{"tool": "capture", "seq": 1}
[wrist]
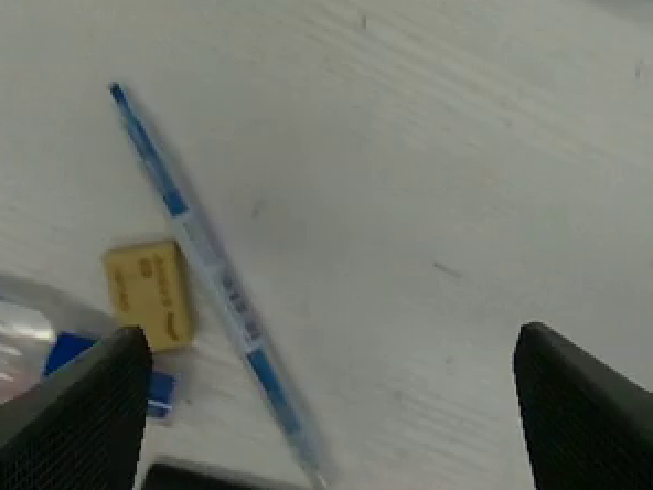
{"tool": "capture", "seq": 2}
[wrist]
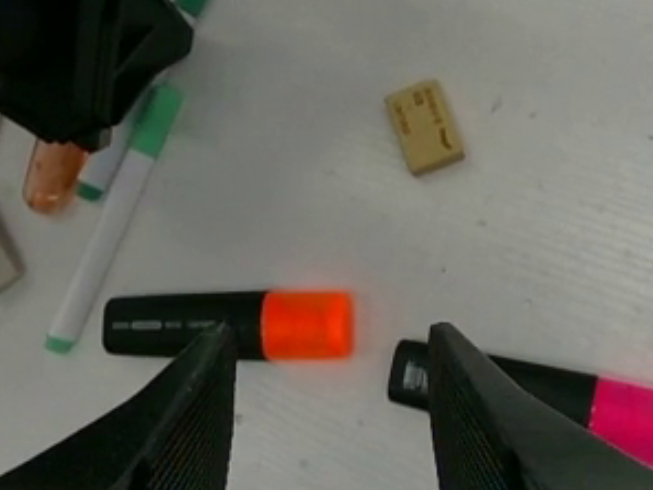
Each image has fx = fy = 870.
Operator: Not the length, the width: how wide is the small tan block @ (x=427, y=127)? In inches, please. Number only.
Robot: 0.9
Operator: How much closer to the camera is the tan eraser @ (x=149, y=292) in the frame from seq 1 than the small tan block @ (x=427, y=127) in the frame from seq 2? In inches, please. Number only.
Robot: 2.7
